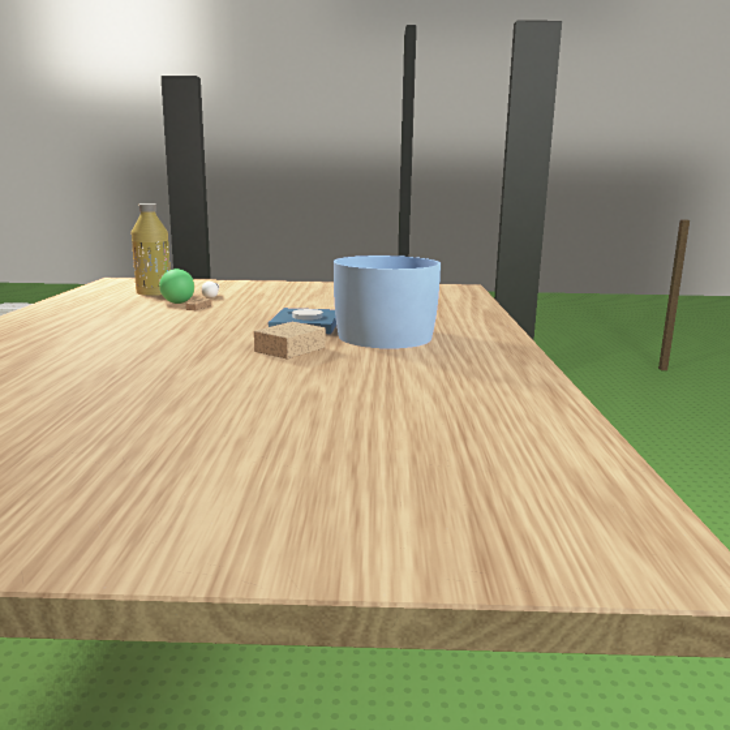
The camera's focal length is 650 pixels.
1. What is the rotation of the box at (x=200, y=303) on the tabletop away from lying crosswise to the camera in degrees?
72 deg
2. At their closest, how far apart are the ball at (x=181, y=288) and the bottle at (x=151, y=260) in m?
0.07 m
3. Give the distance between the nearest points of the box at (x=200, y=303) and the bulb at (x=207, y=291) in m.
0.05 m
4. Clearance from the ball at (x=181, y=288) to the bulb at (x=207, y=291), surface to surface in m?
0.03 m
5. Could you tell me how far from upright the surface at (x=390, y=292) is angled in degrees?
1 deg
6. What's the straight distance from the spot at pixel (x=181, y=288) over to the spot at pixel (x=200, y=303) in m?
0.05 m
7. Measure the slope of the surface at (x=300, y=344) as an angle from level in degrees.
90 deg
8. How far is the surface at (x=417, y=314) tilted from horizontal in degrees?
86 deg
